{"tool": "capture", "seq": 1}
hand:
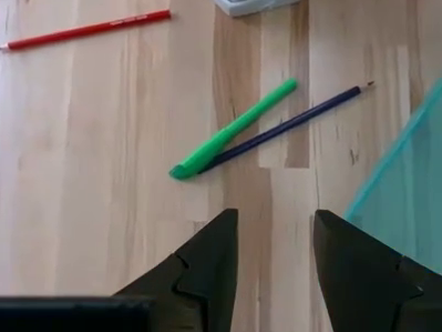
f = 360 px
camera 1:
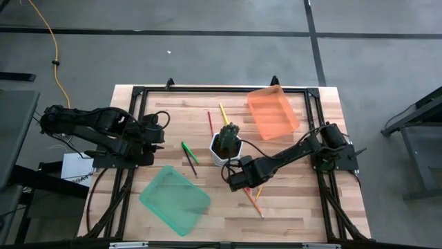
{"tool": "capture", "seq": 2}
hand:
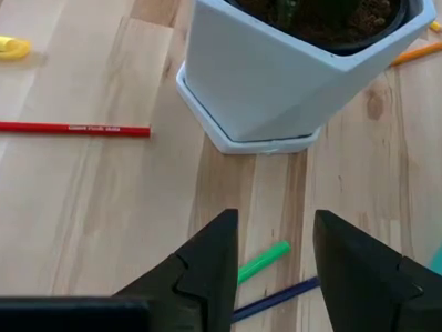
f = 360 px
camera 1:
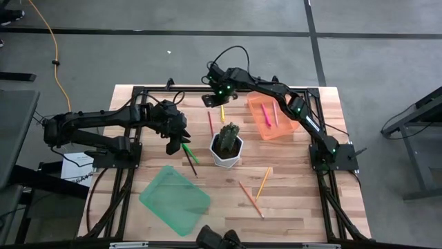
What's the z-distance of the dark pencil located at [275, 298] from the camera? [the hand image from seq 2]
Close to 10.0 in.

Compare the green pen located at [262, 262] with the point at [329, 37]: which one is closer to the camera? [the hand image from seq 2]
The point at [329, 37] is closer.

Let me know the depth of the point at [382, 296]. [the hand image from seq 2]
I'd say 2.5 in.

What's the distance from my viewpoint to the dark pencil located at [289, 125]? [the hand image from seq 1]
It's 12.2 in away.

